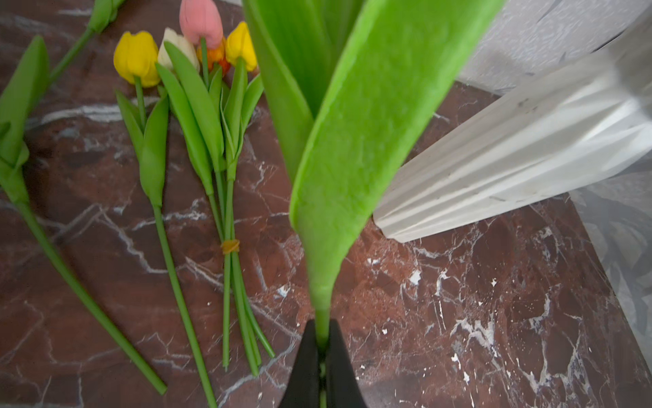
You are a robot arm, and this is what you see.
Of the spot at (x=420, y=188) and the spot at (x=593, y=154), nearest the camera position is the spot at (x=593, y=154).
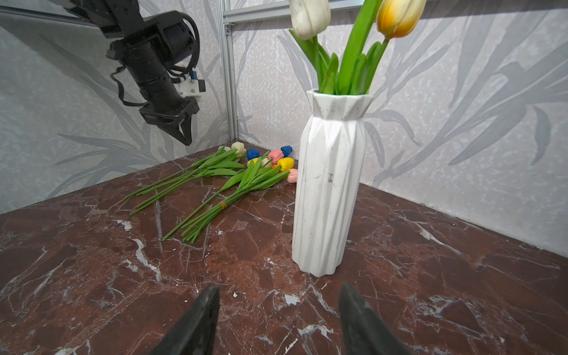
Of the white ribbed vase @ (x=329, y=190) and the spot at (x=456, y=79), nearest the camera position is the white ribbed vase @ (x=329, y=190).
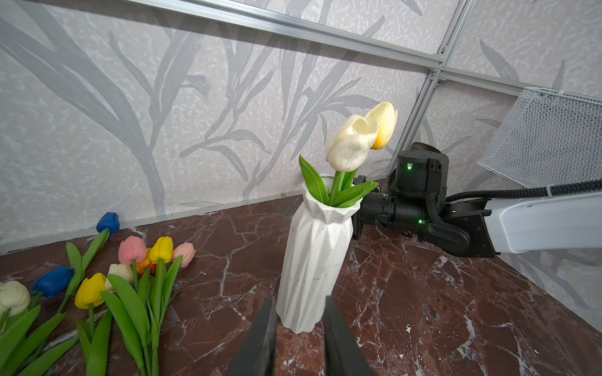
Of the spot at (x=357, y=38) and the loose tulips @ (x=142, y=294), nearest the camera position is the loose tulips @ (x=142, y=294).
